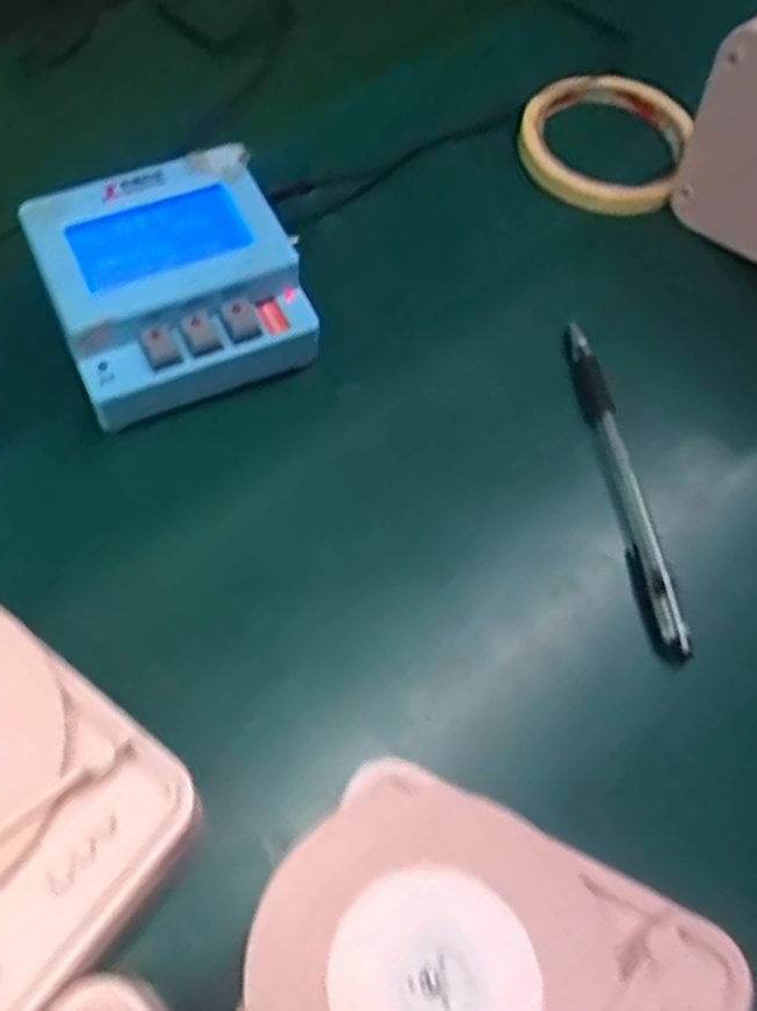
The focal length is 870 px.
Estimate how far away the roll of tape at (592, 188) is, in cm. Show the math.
Edges: (516, 136), (690, 136)
Physical span ≈ 9.2 cm
Apparent span = 690 - 516 = 174 px
Distance = focal length · physical span / apparent span = 870 · 9.2 / 174 = 46.0 cm
